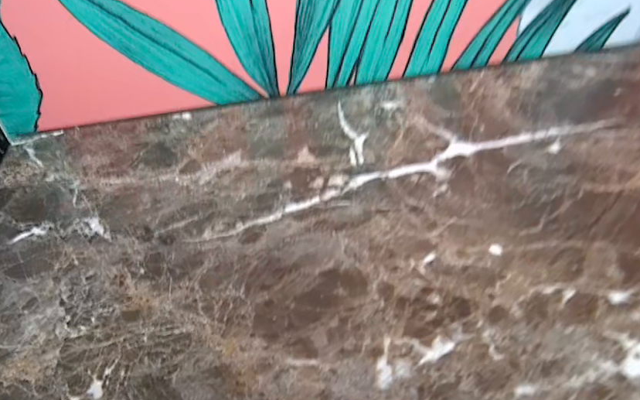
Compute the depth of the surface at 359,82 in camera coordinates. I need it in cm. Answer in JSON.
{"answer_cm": 48.0}
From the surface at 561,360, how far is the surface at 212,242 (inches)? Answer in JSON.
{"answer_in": 8.0}
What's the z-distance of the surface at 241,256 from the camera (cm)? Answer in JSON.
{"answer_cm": 32.1}
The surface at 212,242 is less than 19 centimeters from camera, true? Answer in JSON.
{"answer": false}
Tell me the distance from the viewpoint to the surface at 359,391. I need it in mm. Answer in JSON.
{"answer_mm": 254}
